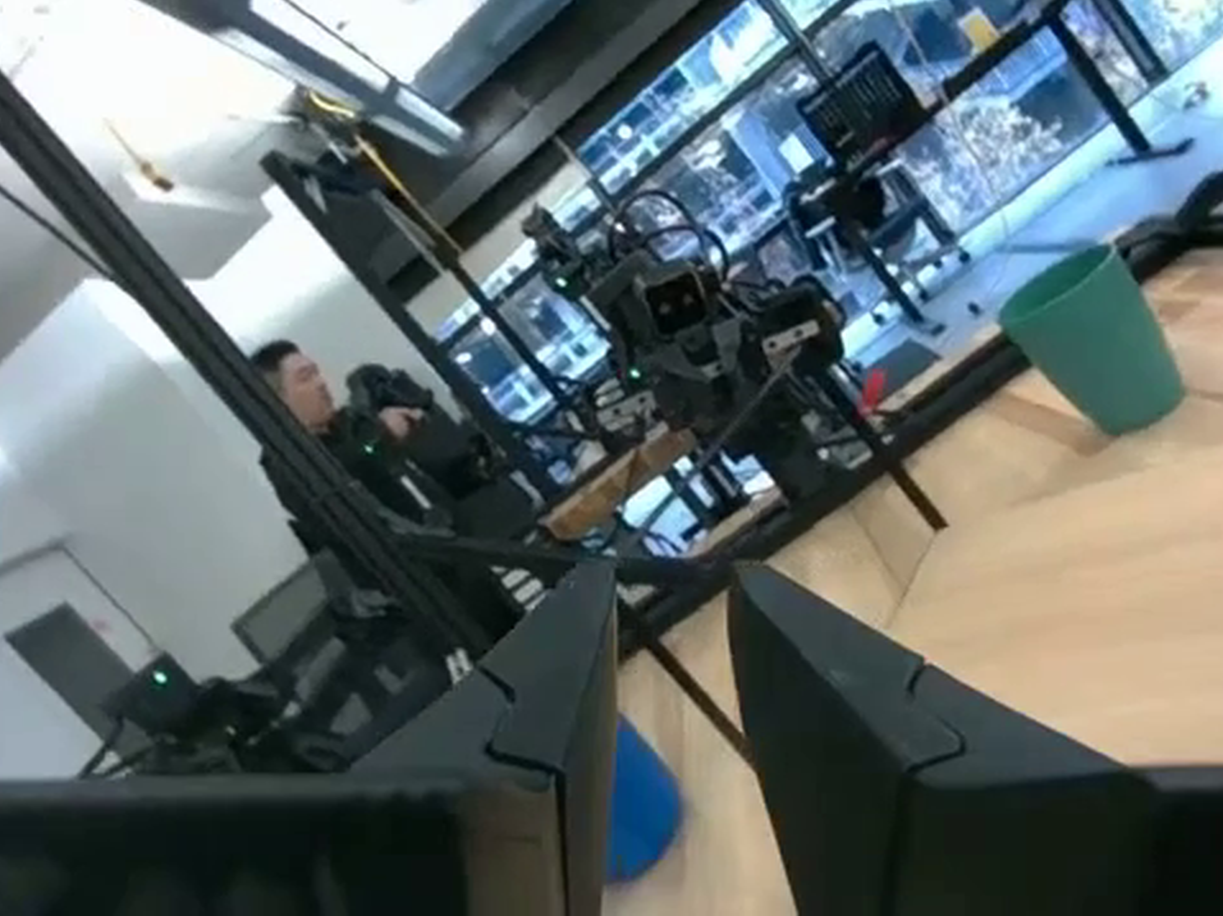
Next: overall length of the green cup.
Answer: 0.115 metres
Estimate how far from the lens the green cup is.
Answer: 0.489 metres
